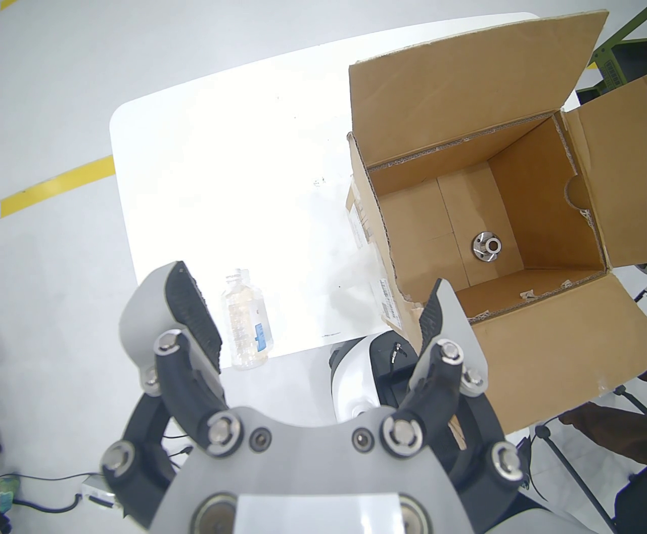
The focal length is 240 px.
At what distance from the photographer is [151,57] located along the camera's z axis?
1.112 m

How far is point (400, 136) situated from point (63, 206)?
1.604 meters

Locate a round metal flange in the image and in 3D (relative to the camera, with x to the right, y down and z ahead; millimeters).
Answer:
(487, 246), at (318, -43, 436)

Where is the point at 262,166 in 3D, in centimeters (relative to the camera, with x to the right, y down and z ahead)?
(-10.5, -20.6, 48.0)

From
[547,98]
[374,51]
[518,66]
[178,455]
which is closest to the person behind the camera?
[518,66]

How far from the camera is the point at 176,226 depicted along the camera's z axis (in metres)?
0.485

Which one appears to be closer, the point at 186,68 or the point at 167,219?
the point at 167,219

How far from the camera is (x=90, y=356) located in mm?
1103

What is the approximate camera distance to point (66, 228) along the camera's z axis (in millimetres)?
1119

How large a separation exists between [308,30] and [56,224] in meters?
1.563

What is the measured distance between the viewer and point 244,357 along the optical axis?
445 millimetres

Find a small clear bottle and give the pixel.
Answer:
(246, 324)

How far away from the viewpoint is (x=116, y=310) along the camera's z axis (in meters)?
1.112

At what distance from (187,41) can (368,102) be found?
1.463 m

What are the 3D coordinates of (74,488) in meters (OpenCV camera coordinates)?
(-1.248, 1.132, 1.074)

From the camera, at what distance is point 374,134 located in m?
0.273

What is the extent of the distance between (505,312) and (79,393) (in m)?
1.703

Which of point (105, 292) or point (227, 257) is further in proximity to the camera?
point (105, 292)

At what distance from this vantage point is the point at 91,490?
3.367 ft
